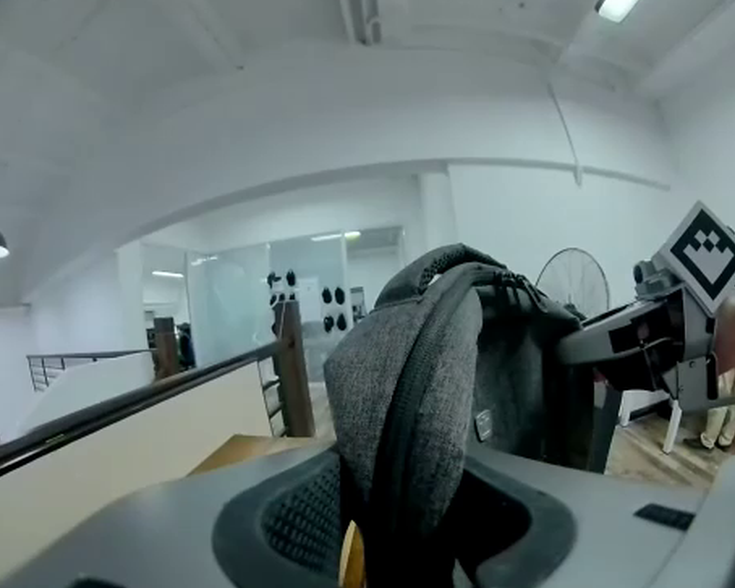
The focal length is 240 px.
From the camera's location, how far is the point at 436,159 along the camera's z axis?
154.2 centimetres

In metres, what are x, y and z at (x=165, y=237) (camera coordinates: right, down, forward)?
(-2.928, -0.886, 3.043)

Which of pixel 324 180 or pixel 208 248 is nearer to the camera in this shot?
pixel 324 180

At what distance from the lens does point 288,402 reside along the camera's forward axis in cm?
150.8

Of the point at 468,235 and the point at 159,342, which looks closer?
the point at 468,235

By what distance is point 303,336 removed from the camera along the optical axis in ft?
12.043

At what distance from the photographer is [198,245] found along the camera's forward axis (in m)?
3.627

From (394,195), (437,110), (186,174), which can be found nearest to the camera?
(437,110)

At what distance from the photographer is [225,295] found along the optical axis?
3.863m

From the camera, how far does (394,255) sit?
4960 mm

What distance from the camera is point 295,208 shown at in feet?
12.014

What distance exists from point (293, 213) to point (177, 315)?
2.969 meters

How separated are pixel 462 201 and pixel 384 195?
212.4 centimetres

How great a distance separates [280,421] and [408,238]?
2.879 m

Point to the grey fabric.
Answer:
(412, 399)

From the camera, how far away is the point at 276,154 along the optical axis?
5.534 feet

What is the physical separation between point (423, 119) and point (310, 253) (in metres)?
2.557

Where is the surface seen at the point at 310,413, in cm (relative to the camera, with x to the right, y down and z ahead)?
(-46.4, 92.9, 175.5)
